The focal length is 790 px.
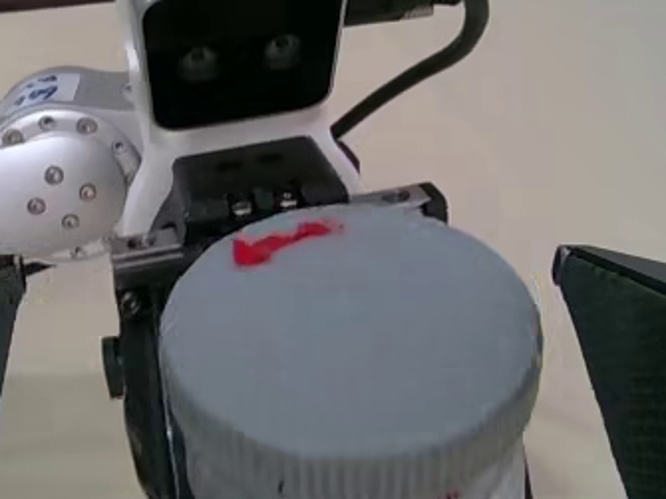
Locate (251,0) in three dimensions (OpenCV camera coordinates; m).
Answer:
(-0.015, -0.045, 0.140)

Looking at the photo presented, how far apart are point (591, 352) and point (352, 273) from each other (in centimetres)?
3.0

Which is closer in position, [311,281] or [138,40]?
[311,281]

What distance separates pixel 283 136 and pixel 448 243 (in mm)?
84

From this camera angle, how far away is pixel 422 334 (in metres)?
0.089

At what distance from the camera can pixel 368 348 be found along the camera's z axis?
0.283ft

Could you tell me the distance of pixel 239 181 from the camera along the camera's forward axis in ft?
0.538

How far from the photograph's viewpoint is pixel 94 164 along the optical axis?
0.735ft

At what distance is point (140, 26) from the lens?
137 millimetres

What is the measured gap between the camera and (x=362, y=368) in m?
0.084

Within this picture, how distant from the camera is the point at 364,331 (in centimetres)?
8.8

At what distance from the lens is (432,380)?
3.29 inches

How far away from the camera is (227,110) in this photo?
16.3cm

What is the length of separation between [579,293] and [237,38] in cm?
8.0

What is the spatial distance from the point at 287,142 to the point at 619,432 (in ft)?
0.337

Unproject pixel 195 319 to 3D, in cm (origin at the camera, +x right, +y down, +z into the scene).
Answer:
(-1.6, 0.8, 9.1)

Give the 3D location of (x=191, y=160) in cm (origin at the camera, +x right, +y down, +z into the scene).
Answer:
(-3.1, -2.0, 17.1)

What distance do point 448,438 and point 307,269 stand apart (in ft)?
0.090

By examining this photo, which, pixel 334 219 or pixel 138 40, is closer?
pixel 334 219

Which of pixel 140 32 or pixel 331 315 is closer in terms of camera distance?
pixel 331 315
